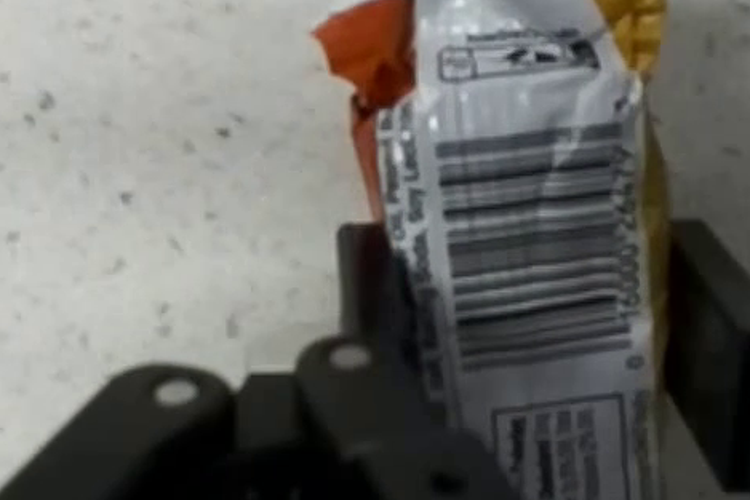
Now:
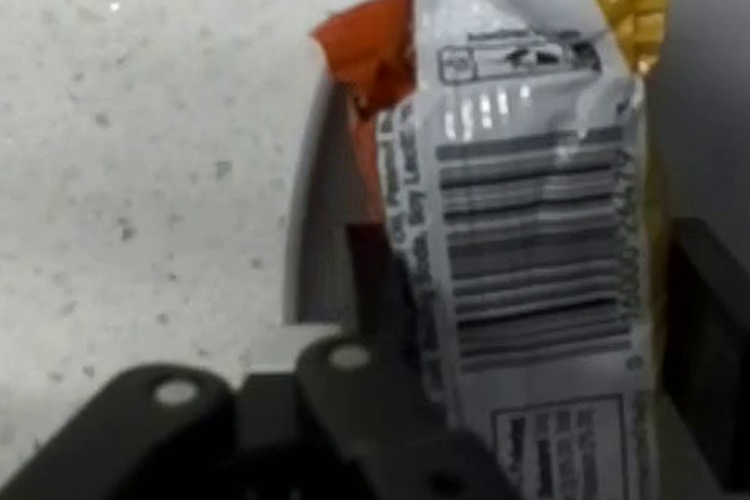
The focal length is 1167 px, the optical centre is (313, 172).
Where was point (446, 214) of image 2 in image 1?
moved
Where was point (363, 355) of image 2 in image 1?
on the gripper
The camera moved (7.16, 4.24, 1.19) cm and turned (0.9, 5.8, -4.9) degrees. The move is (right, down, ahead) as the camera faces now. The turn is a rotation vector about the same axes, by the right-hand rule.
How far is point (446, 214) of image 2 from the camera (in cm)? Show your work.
Same point in image 1: it moved, so can't triangulate
Depth by eye ≈ 15.2 cm
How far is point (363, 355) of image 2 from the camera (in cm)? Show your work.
Same point in image 1: it moves with the camera, so can't triangulate
Depth by eye ≈ 12.8 cm
